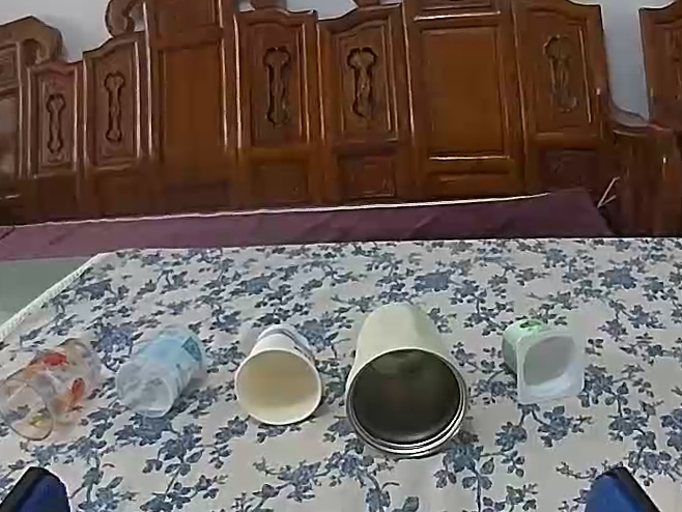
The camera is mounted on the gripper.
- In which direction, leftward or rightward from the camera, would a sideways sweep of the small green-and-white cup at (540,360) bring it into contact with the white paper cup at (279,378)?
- Leftward.
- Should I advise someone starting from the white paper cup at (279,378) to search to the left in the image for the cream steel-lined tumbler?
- No.
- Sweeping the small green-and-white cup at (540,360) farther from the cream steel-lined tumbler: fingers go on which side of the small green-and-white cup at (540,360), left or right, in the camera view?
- Left.
